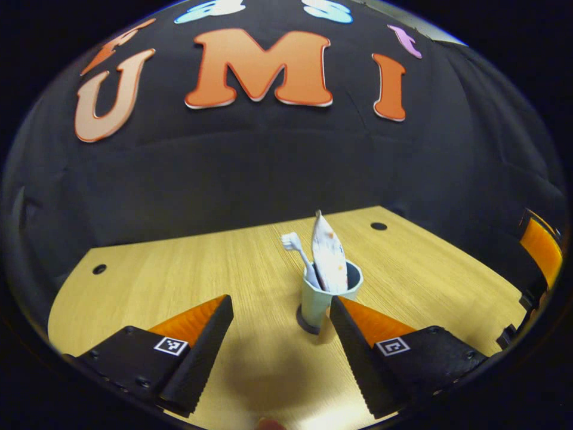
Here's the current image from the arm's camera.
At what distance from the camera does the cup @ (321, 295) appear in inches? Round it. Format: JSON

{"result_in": 8}

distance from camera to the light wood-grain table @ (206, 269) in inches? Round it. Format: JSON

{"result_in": 15}

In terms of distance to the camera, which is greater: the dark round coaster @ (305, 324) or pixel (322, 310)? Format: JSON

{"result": "dark round coaster @ (305, 324)"}

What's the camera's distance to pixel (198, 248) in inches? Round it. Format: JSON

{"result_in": 18}

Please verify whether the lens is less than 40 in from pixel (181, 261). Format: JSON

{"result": true}

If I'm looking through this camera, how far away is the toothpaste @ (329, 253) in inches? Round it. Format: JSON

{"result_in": 9}

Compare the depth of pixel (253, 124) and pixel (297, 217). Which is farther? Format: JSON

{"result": "pixel (297, 217)"}

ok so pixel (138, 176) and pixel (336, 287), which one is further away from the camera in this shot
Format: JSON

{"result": "pixel (138, 176)"}

